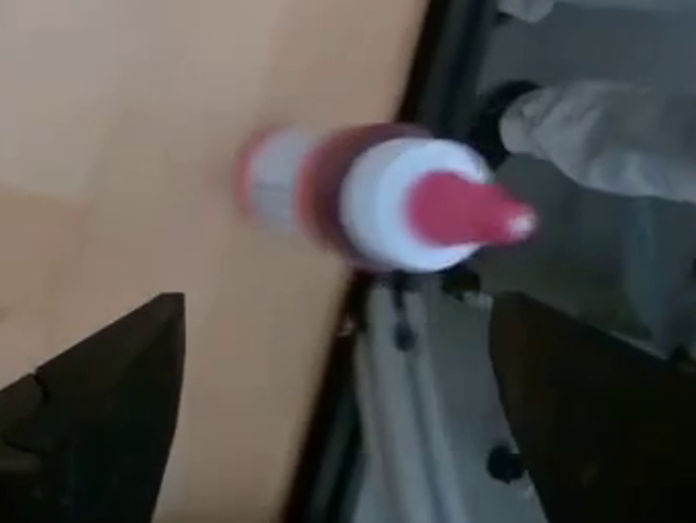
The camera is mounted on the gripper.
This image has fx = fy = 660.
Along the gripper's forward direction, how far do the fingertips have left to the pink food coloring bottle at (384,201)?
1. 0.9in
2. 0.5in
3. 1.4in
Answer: 3
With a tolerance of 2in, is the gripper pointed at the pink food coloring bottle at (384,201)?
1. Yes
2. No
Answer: 1
